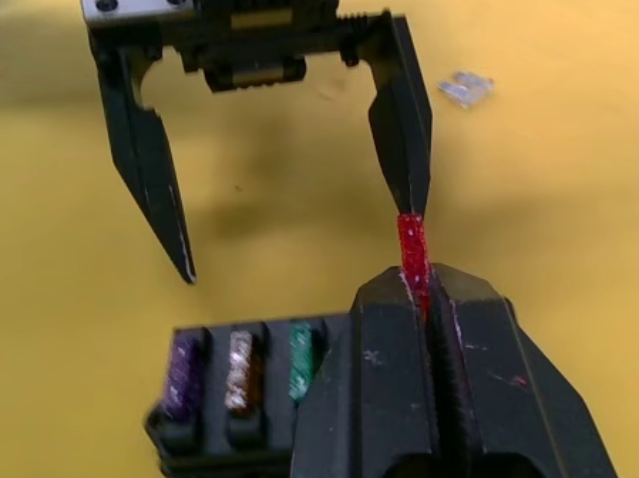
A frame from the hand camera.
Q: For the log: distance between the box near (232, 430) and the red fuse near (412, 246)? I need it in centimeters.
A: About 7.9 centimeters.
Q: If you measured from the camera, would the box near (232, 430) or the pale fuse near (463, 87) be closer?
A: The box.
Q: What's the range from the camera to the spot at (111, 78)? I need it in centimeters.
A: About 18.3 centimeters.
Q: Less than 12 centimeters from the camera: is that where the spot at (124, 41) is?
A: No.
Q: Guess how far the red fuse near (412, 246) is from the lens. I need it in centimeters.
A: About 10.2 centimeters.
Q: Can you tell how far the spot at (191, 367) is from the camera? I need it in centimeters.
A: About 16.2 centimeters.
